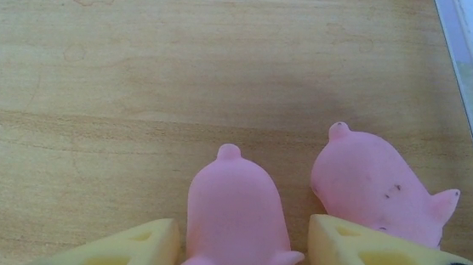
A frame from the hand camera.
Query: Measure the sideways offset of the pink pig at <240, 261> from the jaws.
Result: 0.1 centimeters left
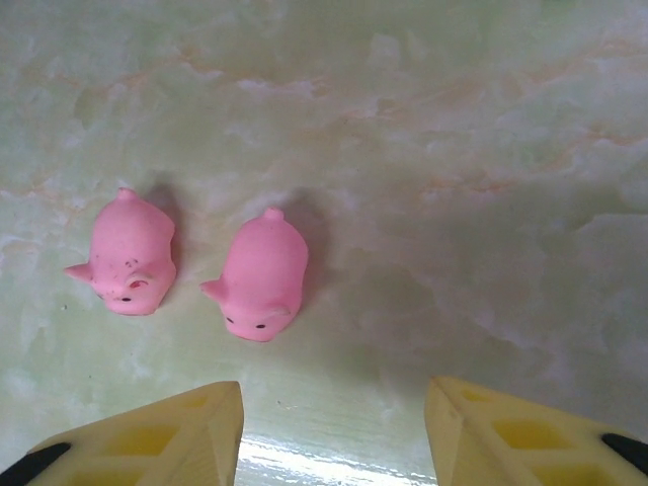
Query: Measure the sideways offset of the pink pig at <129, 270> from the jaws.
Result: 7.6 centimeters left
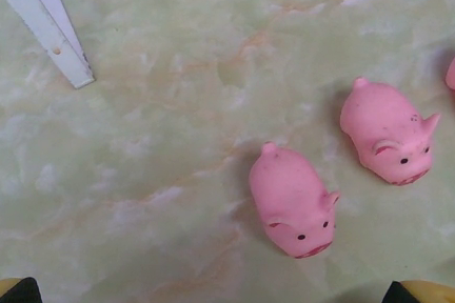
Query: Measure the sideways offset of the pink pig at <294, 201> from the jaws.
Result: 3.2 centimeters right
